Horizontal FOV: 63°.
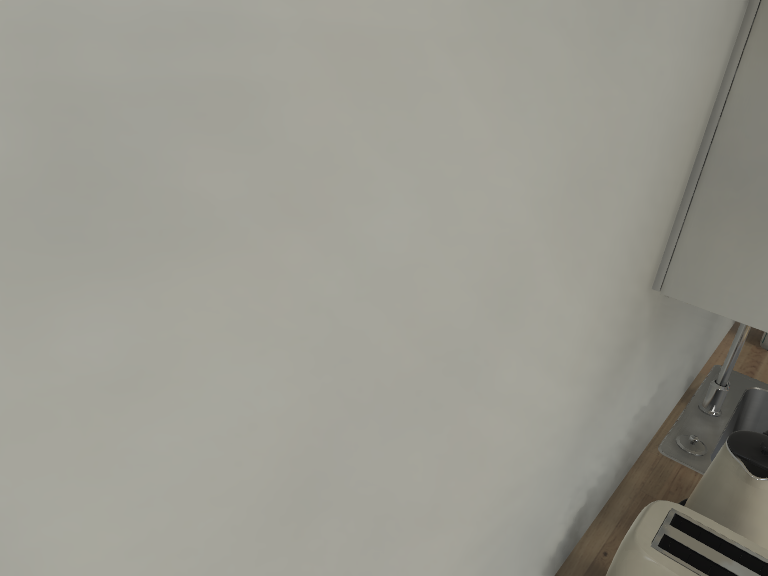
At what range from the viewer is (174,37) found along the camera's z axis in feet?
0.583

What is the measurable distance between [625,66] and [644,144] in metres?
0.125

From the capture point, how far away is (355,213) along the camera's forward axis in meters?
0.272

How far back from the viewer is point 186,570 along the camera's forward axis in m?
0.272

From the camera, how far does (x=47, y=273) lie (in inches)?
6.86

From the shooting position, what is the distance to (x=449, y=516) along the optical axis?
1.706ft

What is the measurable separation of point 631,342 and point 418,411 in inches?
21.54

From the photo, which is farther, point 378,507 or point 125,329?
point 378,507

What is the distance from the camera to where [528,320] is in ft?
1.623

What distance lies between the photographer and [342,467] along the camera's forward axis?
0.347 meters

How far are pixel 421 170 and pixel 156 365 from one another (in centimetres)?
15.3

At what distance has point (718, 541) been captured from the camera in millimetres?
928

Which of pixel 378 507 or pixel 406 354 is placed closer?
pixel 406 354

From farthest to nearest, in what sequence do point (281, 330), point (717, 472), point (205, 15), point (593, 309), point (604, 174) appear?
point (717, 472)
point (593, 309)
point (604, 174)
point (281, 330)
point (205, 15)

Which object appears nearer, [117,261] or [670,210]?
[117,261]

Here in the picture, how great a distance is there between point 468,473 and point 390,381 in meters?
0.204

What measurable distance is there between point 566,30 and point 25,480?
13.68 inches

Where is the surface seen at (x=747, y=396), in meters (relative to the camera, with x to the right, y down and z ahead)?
(0.988, 0.295, 1.692)

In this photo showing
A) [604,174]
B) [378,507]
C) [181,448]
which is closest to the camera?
[181,448]

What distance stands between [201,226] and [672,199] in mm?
657

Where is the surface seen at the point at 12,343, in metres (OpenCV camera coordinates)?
(-0.104, 0.015, 0.174)

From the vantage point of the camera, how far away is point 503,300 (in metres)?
0.439

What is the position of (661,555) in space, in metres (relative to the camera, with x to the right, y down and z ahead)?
(0.393, 0.379, 0.882)
